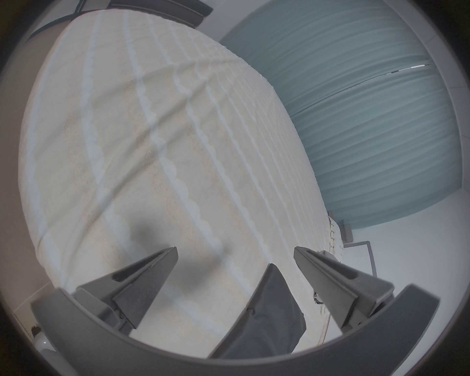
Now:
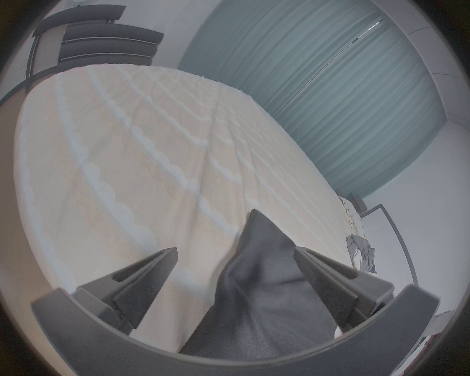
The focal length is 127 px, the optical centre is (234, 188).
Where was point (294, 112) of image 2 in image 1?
[312, 119]
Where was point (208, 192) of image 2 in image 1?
[152, 88]
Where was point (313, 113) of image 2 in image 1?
[330, 126]
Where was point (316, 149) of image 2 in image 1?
[322, 162]
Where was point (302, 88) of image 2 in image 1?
[327, 99]
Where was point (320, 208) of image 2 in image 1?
[295, 200]
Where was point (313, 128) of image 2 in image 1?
[326, 140]
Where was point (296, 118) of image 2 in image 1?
[312, 125]
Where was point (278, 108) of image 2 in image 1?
[298, 110]
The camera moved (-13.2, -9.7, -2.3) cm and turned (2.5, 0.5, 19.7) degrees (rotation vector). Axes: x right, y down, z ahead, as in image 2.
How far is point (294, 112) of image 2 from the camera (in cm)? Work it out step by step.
In image 1: (312, 119)
Lens distortion: too large to triangulate
Depth: about 125.4 cm
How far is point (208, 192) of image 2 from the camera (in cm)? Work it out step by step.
In image 1: (152, 88)
Lens distortion: too large to triangulate
Depth: about 16.3 cm
